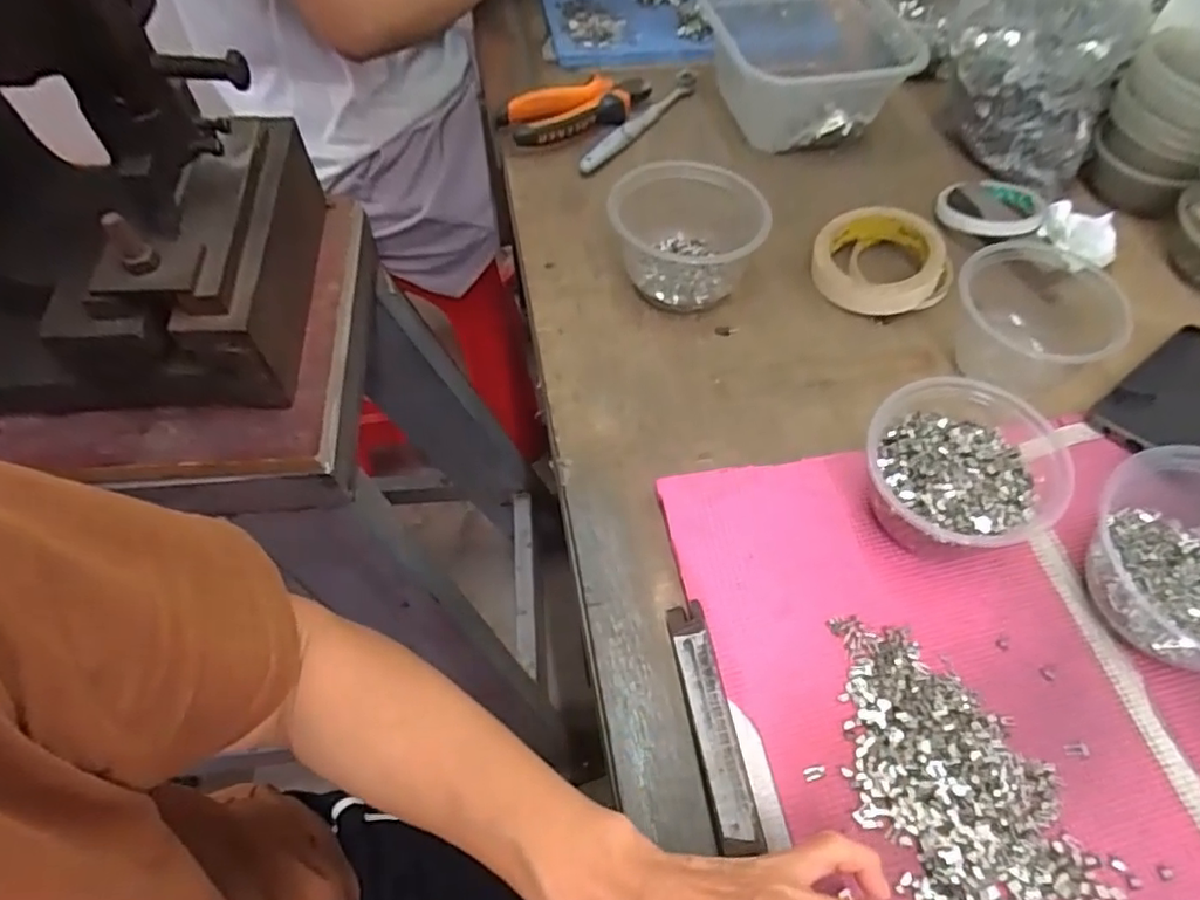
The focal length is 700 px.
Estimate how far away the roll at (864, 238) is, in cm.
55.9
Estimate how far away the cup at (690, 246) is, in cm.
53.2
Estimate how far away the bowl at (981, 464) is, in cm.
42.8
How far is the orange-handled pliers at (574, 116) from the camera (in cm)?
64.2
